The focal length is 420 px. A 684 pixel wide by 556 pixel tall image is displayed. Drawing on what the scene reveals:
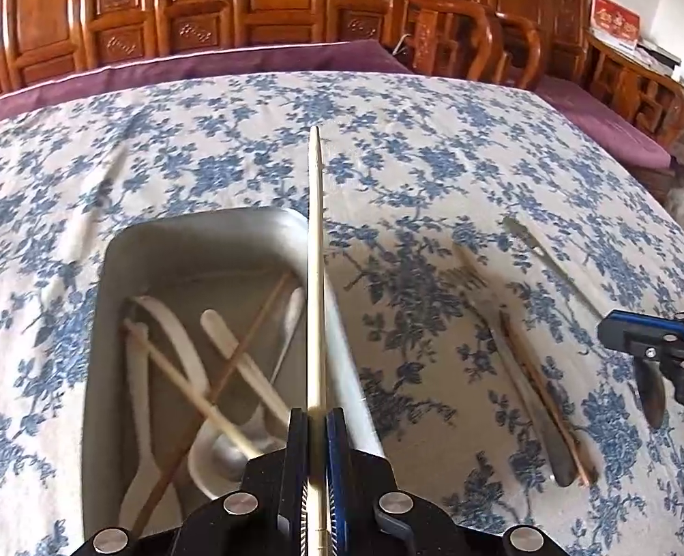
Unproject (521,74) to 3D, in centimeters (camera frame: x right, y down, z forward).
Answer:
(39.8, -45.6, 79.0)

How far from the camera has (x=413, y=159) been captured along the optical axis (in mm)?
424

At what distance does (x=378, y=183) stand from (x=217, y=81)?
331 mm

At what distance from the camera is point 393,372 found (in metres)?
0.243

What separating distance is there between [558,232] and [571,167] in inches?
7.18

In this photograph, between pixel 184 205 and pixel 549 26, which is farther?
pixel 549 26

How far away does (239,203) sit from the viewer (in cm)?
33.9

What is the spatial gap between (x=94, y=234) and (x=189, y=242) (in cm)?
11.7

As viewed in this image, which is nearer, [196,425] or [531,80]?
[196,425]

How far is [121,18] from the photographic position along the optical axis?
902mm

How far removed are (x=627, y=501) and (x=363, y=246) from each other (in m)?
0.263

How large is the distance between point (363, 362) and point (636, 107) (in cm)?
145.7

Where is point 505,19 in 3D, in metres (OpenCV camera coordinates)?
(0.367, -0.580, 0.753)

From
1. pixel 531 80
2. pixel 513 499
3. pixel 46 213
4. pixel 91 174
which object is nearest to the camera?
pixel 513 499

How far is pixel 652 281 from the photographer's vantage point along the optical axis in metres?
0.346

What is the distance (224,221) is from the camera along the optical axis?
0.250 meters

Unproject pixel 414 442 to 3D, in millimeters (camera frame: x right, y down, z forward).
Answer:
(40, 88, 213)

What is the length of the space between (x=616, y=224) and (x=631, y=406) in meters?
0.248

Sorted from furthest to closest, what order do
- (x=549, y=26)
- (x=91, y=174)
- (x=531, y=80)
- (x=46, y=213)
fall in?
(x=549, y=26) → (x=531, y=80) → (x=91, y=174) → (x=46, y=213)

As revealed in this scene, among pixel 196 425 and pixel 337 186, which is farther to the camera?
pixel 337 186

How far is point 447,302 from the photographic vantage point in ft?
0.944

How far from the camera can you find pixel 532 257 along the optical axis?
1.108 ft

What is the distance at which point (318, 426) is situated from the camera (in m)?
0.109
